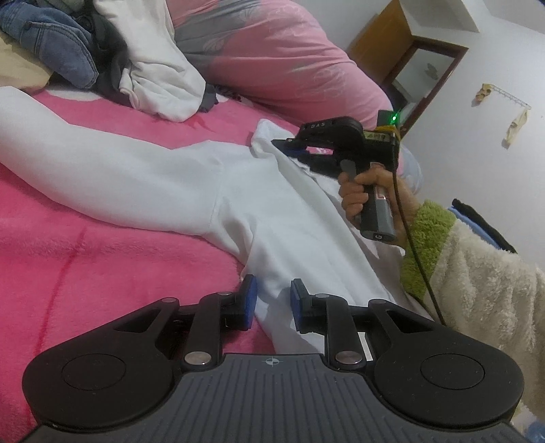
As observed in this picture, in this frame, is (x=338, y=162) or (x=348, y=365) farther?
(x=338, y=162)

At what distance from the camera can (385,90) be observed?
2.32 metres

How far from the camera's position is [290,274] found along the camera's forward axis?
156 mm

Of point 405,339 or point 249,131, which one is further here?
point 249,131

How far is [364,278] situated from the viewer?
22.1 centimetres

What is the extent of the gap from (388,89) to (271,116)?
2.45 metres

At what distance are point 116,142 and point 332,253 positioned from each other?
19.0 centimetres

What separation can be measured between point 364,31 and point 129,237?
2.47 m

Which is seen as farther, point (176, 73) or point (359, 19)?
point (359, 19)

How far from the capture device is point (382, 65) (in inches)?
81.05

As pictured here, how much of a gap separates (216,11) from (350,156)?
38.9 centimetres

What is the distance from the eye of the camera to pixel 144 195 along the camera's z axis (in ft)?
0.44

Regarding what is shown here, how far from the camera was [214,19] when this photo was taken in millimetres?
369

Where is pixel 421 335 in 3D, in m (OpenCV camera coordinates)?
(0.045, 0.034, 0.064)

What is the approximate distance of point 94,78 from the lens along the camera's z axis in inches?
8.42

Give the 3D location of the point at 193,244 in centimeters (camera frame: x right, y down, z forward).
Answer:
(-4.7, 1.2, 14.6)

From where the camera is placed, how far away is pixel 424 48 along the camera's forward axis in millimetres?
1910

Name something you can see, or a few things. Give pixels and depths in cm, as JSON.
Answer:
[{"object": "white garment", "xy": [160, 72], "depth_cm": 27.8}, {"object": "white long-sleeved shirt", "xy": [238, 190], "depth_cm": 20.1}, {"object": "pink bed", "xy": [103, 259], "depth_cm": 10.2}]
